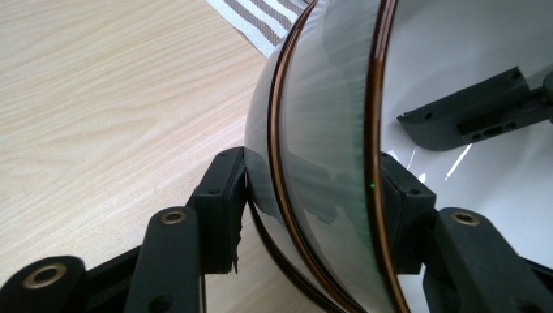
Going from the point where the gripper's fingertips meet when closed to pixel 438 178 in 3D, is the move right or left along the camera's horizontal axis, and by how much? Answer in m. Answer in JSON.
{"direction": "right", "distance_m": 0.084}

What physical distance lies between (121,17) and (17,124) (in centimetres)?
12.7

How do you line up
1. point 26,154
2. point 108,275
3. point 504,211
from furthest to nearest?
point 26,154, point 504,211, point 108,275

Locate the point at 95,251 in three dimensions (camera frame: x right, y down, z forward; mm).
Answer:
(-99, 52, 153)

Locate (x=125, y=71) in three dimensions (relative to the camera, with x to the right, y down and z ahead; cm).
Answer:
(-11.8, -6.7, 22.1)

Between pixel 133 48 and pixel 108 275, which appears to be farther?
pixel 133 48

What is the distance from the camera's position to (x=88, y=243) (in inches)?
6.10

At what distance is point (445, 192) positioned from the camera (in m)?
0.164

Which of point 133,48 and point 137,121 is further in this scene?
point 133,48

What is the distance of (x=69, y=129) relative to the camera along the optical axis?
19.1 centimetres

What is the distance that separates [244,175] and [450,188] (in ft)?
0.440

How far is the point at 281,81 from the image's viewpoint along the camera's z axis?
0.233 ft

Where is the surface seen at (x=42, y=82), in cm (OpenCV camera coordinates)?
(-17.5, -5.5, 21.0)

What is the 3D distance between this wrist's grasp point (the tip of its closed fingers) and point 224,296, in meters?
0.082

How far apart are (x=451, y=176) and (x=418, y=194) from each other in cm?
11.0

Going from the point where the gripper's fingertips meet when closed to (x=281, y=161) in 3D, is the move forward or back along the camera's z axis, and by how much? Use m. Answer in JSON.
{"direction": "back", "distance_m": 0.044}

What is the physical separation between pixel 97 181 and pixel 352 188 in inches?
6.81

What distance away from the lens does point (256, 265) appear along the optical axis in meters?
0.156

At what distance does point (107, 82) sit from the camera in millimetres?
214

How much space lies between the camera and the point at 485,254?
0.057m

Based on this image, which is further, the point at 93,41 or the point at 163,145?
the point at 93,41

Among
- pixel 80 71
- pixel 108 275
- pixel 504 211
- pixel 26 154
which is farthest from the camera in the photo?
pixel 80 71

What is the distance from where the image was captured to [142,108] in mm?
204

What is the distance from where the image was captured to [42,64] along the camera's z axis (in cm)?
21.9

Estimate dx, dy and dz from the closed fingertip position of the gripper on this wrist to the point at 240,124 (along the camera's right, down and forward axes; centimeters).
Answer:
(-3.5, -3.0, 8.9)

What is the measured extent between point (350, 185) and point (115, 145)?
0.180m

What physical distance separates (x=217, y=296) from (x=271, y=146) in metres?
0.111
